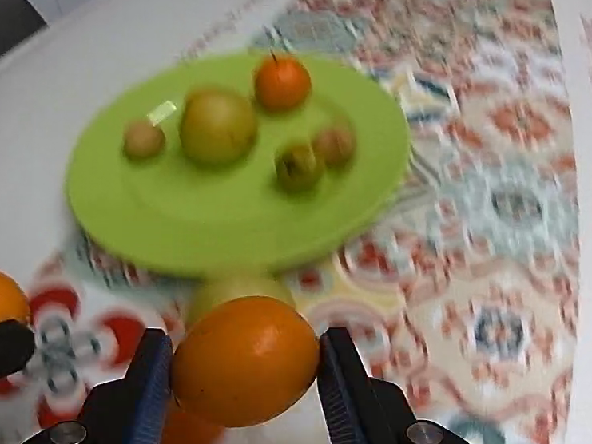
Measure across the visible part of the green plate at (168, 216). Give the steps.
Actual size ≈ 21.2 cm
Opposite edges: (67, 175), (408, 151)
Apparent size = √((408 - 67)² + (175 - 151)²) = 342 px
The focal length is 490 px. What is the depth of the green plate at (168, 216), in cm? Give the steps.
Depth = focal length · actual size / apparent size = 490 · 21.2 / 342 = 30.4 cm
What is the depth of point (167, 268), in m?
0.239
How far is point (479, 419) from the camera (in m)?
0.182
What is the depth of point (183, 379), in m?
0.111
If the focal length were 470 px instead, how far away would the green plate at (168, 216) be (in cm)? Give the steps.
Depth = focal length · actual size / apparent size = 470 · 21.2 / 342 = 29.1 cm
